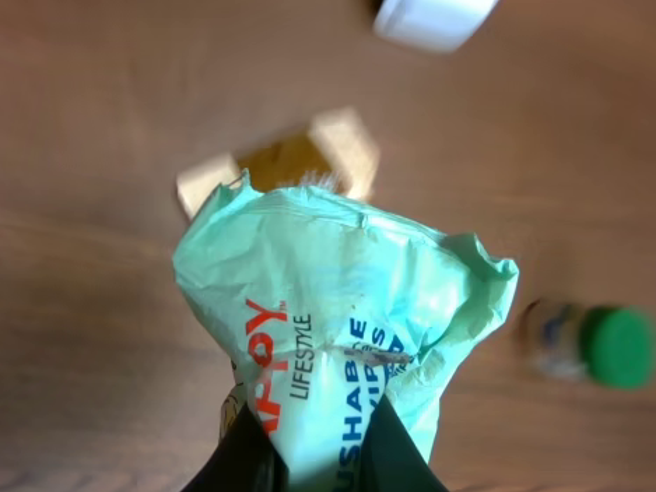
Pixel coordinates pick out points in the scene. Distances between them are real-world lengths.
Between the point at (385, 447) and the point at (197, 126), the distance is thirty centimetres.
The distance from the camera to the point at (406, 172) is thirty-eight centimetres.
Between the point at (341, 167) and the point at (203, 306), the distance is twenty-eight centimetres.
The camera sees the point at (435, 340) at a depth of ten centimetres.
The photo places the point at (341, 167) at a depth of thirty-six centimetres.
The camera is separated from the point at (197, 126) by thirty-two centimetres.
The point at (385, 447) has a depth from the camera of six centimetres.
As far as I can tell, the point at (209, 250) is ten centimetres from the camera.
